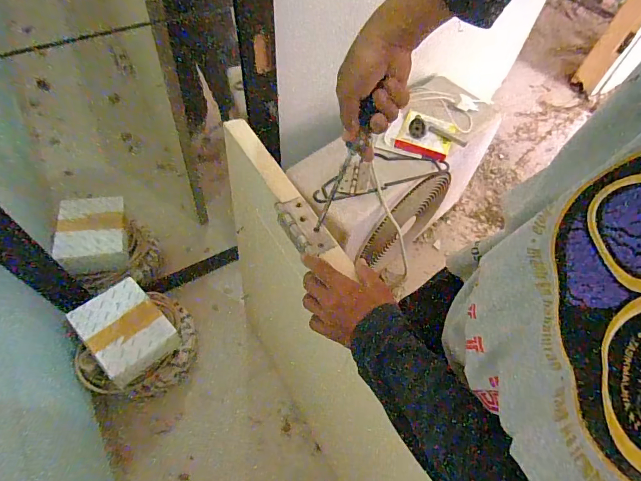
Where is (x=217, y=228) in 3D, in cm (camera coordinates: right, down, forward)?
(-39.0, -4.6, 147.0)

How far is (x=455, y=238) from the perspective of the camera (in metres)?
1.478

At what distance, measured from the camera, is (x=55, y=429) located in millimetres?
949

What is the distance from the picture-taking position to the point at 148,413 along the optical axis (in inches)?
42.48

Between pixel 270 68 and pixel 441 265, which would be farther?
pixel 441 265

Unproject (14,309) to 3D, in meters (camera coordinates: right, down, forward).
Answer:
(-0.773, 0.173, 0.983)

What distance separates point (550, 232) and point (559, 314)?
59mm

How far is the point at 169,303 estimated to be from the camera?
119.9 centimetres

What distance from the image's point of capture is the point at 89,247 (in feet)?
3.783

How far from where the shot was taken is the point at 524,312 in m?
0.297

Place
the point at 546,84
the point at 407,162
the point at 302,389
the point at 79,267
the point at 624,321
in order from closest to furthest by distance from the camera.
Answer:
the point at 624,321 < the point at 407,162 < the point at 79,267 < the point at 302,389 < the point at 546,84

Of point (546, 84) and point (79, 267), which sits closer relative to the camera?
point (79, 267)

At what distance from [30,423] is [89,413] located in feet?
0.410

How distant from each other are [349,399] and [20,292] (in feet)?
3.156

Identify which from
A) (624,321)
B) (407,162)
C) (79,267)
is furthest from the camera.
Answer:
(79,267)

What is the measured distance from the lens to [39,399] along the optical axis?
3.086 ft

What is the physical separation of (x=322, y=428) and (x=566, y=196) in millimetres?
1130

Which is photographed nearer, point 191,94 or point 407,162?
point 407,162

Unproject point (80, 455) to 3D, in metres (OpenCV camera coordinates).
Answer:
(-0.590, 0.528, 0.956)

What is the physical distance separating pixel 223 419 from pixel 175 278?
46.1 centimetres

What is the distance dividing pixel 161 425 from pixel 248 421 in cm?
24.3

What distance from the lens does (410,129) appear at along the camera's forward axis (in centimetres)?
102.3

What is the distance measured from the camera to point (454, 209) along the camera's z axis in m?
1.523
